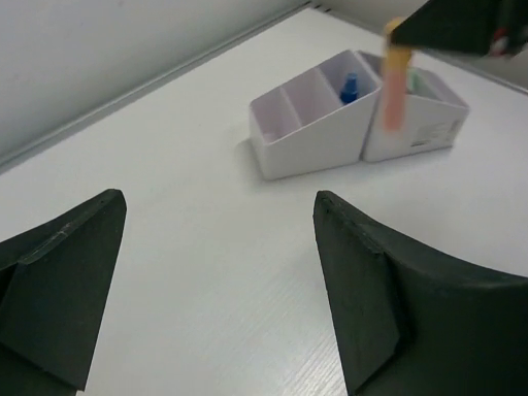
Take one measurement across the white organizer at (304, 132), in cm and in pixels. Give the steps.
Actual size ≈ 13.8 cm
Edges: (296, 76), (341, 165)
Size in pixels = √((341 - 296)² + (165 - 76)²) = 100 px
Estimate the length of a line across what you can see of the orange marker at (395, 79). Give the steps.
Actual size ≈ 10.3 cm
Edges: (391, 131), (400, 19)
Size in pixels = √((400 - 391)² + (131 - 19)²) = 112 px
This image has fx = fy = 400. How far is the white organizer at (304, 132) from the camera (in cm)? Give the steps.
Depth = focal length × actual size / size in pixels = 400 × 13.8 / 100 = 55.2 cm
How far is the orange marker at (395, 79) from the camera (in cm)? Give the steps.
Depth = focal length × actual size / size in pixels = 400 × 10.3 / 112 = 36.8 cm
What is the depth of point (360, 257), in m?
0.095
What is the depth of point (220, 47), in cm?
82.7
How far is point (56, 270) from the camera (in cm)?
9.4
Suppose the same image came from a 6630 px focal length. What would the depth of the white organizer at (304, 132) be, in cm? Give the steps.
Depth = focal length × actual size / size in pixels = 6630 × 13.8 / 100 = 914.9 cm
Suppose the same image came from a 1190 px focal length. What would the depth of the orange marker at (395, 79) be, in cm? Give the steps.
Depth = focal length × actual size / size in pixels = 1190 × 10.3 / 112 = 109.4 cm
